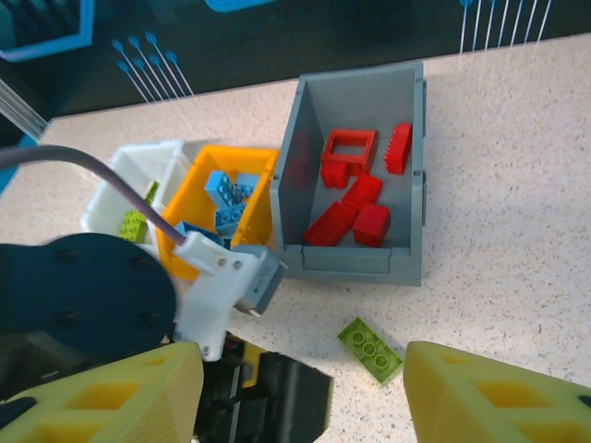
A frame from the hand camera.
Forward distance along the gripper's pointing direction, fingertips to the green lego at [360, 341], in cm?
21.1 centimetres
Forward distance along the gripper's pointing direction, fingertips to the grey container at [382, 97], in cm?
42.1 centimetres
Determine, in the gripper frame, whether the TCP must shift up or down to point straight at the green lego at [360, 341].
down
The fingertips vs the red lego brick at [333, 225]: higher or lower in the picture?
lower
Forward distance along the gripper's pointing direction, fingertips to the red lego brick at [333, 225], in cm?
32.7 centimetres
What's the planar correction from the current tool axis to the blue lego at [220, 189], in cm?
10.3 centimetres left, 9.5 centimetres down
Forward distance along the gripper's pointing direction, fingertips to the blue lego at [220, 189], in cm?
37.7 centimetres
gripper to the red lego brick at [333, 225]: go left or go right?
right
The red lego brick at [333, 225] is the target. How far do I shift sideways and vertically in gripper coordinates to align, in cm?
4.2 centimetres right, 12.3 centimetres down
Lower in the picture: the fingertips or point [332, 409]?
point [332, 409]
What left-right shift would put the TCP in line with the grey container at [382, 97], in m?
0.107 metres right
